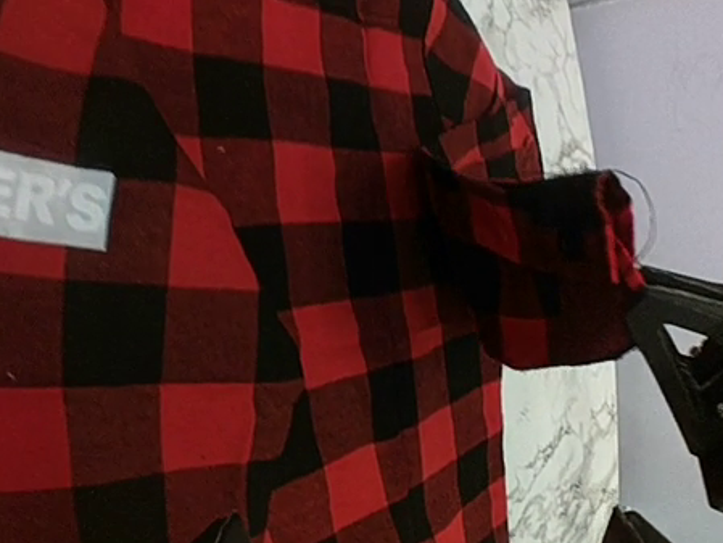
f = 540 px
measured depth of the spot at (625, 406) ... 65.6 centimeters
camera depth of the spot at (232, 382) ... 20.7 centimeters
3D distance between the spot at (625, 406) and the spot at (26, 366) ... 69.9 centimeters
